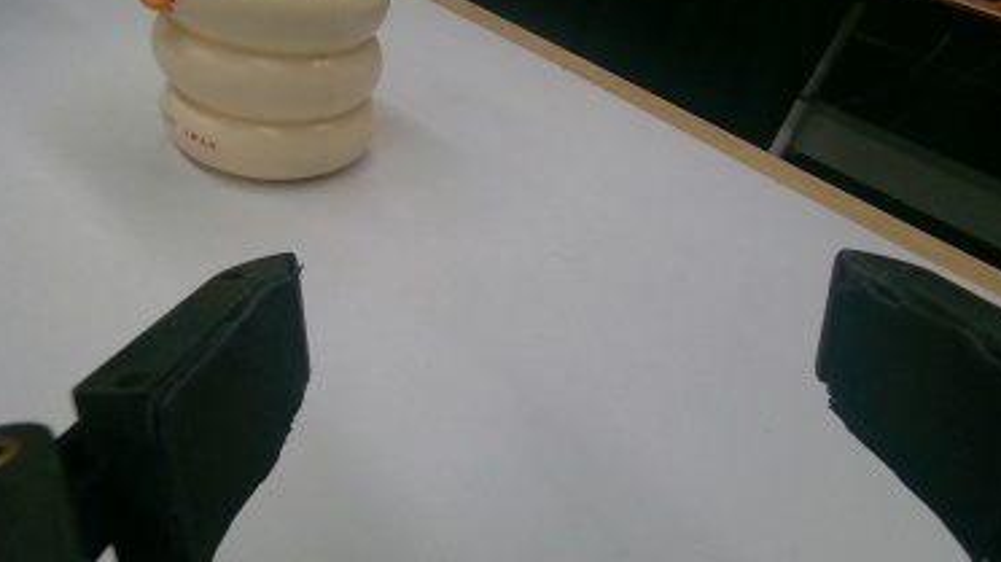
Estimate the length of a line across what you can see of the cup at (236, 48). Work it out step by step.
True span ~ 9.5 cm
Edges: (154, 48), (378, 48)
Span in pixels = 378 - 154 = 224 px
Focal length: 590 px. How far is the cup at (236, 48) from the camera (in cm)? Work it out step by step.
Depth = focal length * true span / span in pixels = 590 * 9.5 / 224 = 25.0 cm
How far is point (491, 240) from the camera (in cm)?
29.1
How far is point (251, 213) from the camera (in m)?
0.26
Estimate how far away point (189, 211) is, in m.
0.26
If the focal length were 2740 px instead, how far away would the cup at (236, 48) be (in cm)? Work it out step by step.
Depth = focal length * true span / span in pixels = 2740 * 9.5 / 224 = 116.2 cm
